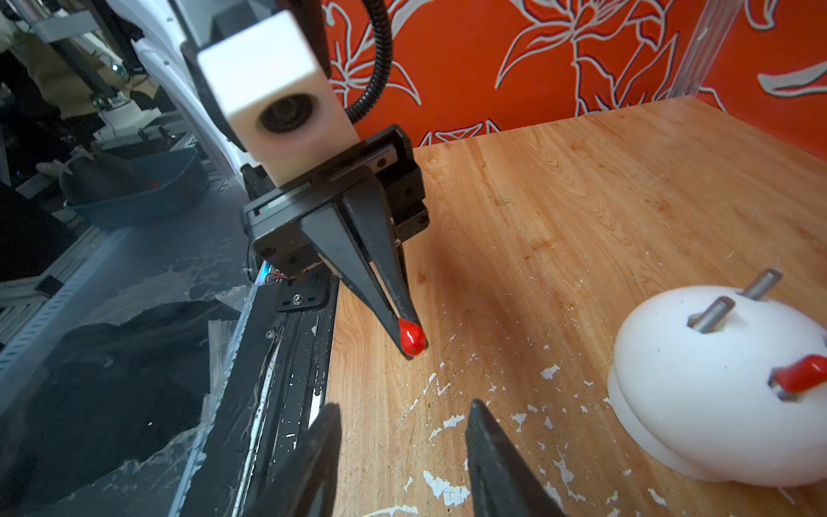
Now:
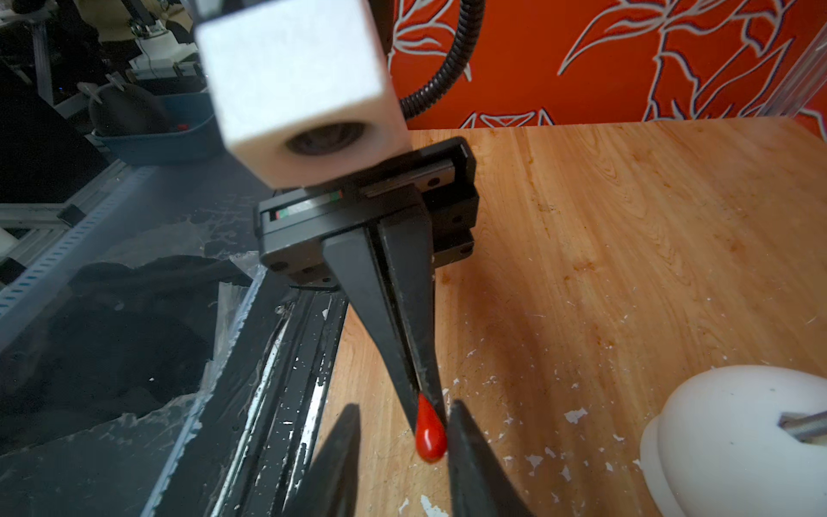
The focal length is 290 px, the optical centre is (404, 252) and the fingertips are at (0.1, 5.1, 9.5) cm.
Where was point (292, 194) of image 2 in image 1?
[269, 194]
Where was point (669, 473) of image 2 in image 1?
[627, 396]
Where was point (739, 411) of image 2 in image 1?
[662, 325]
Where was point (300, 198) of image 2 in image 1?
[277, 195]
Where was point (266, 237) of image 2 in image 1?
[254, 228]
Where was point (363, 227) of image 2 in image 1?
[331, 202]
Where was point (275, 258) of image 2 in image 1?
[264, 244]
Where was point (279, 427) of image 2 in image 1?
[282, 441]
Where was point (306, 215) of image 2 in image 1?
[284, 205]
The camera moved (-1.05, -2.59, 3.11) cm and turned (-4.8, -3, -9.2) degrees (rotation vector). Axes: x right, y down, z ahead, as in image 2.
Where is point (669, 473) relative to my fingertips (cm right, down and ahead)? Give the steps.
In image 1: (627, 396)
Lens distortion: small
With the camera's turn undone = (627, 396) rotated by (4.8, 3, 9.2) degrees = (617, 406)
Shift in y = 406 - 473 = -67 px
Pixels from centre = 406 - 252 = 154 px
Depth = (focal length * move down - pixels from centre * move ahead) / shift = (290 * (-2.59) - 154 * 3.11) / (-67) = (-751.1 - 478.94) / (-67) = -1230.04 / (-67) = 18.4 cm
Right of the camera ≈ 16.8 cm
Down from the camera ≈ 13.1 cm
Offset = (right, down, depth) - fingertips = (16.8, 13.1, 18.4) - (0.1, 5.1, 9.5) = (16.7, 8.0, 8.9) cm
Between the fingers? no
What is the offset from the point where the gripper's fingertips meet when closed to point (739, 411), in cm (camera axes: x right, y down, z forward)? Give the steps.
In image 1: (662, 325)
Lens distortion: small
With the camera's turn undone = (662, 325) rotated by (4.8, 3, 9.2) degrees = (670, 345)
Shift in x = 670 - 739 = -69 px
Pixels from centre = 670 - 404 = 266 px
Depth = (focal length * move right - pixels from centre * move ahead) / shift = (290 * (-1.05) - 266 * 3.11) / (-69) = (-304.5 - 827.26) / (-69) = -1131.76 / (-69) = 16.4 cm
Right of the camera ≈ 19.0 cm
Down from the camera ≈ 8.4 cm
Offset = (right, down, depth) - fingertips = (19.0, 8.4, 16.4) - (0.1, 5.1, 9.5) = (18.9, 3.3, 6.9) cm
Between the fingers? no
